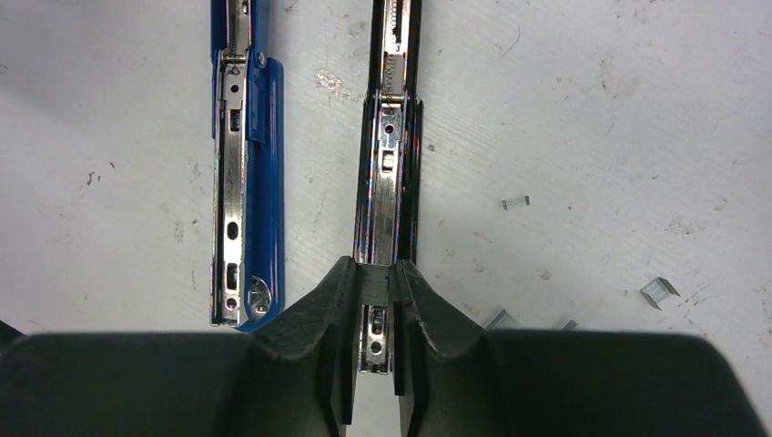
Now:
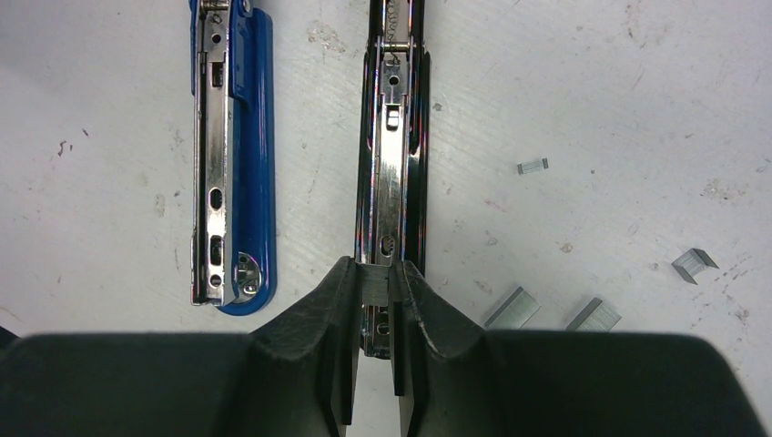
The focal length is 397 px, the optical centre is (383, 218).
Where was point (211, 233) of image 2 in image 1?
[228, 261]
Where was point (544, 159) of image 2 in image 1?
[526, 196]
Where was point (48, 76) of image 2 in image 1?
[80, 114]
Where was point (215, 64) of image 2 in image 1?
[233, 110]
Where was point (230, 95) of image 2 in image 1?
[247, 138]
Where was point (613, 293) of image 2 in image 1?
[587, 316]
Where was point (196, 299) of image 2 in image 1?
[214, 320]
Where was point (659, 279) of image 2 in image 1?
[628, 304]
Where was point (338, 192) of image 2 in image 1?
[341, 222]
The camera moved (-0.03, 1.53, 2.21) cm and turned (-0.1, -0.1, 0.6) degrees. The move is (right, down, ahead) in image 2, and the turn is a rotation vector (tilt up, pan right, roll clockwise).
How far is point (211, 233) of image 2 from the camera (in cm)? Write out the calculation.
Match in image 1: (228, 261)
Lens distortion: small
Without the rotation = (228, 261) rotated by (0.1, 0.1, -0.6) degrees = (229, 262)
Parallax in y = 262 - 233 = 29 px
Pixels from centre = 262 - 218 = 44 px
Depth = (focal length · move down - pixels from centre · move ahead) / parallax = (397 · 1.53 - 44 · 2.21) / 29 = (607.41 - 97.24) / 29 = 510.17 / 29 = 17.6 cm
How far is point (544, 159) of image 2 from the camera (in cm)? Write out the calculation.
Match in image 1: (526, 196)
Lens distortion: small
Without the rotation = (526, 196) rotated by (0.1, 0.1, -0.6) degrees = (527, 194)
Parallax in y = 194 - 159 = 35 px
Pixels from centre = 194 - 218 = -24 px
Depth = (focal length · move down - pixels from centre · move ahead) / parallax = (397 · 1.53 - (-24) · 2.21) / 35 = (607.41 - (-53.04)) / 35 = 660.45 / 35 = 18.9 cm
